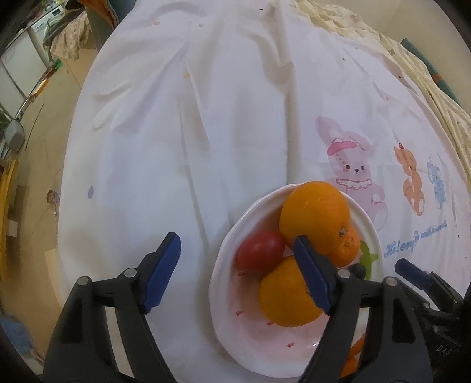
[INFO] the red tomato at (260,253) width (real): 0.035 m
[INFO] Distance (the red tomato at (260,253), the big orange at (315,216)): 0.048 m
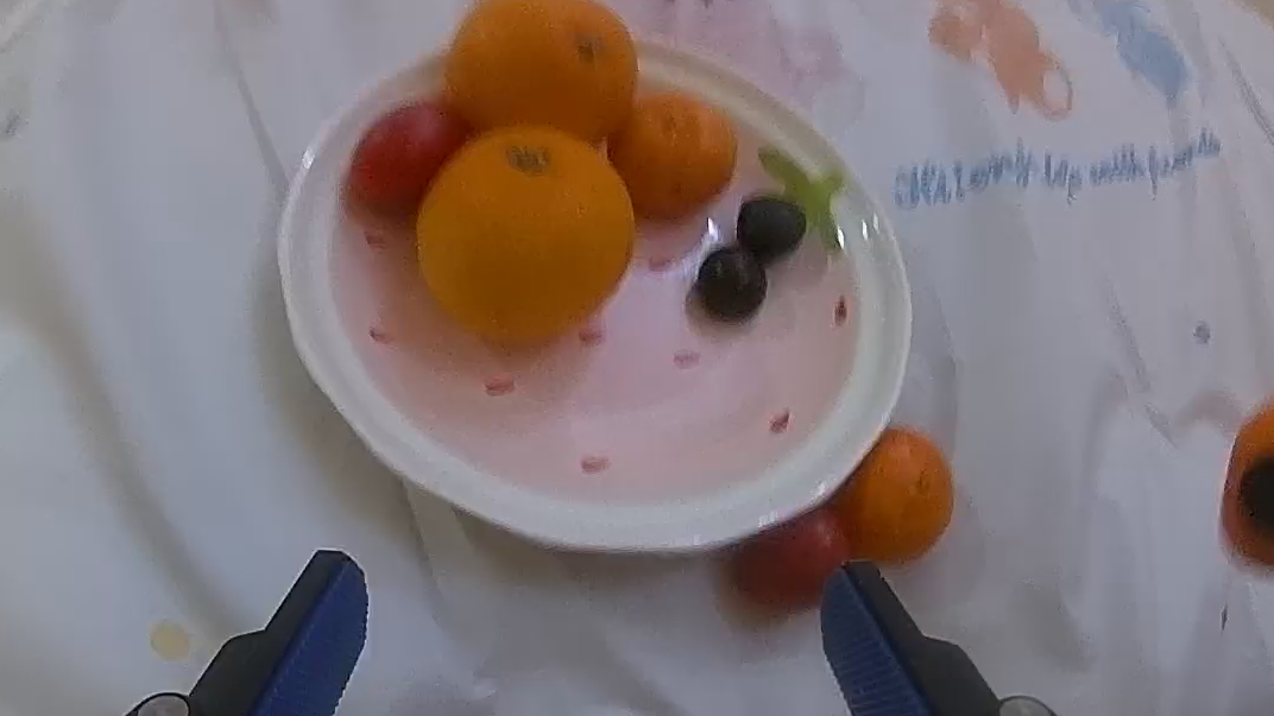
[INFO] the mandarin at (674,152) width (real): 0.040 m
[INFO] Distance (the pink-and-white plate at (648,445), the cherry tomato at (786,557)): 0.052 m
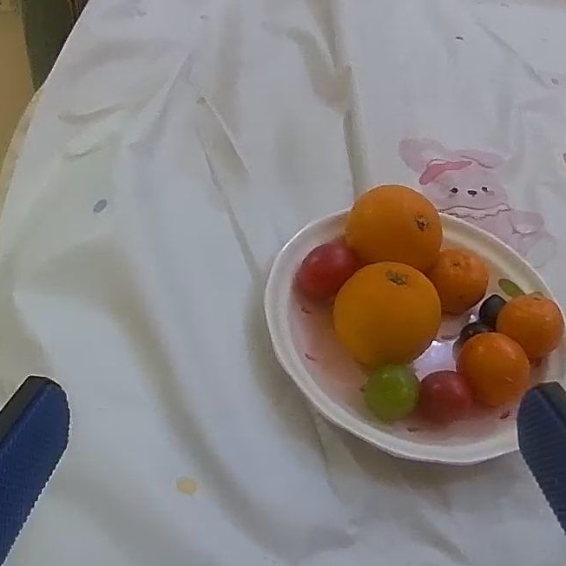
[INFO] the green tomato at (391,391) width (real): 0.031 m
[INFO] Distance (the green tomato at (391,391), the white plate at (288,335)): 0.064 m
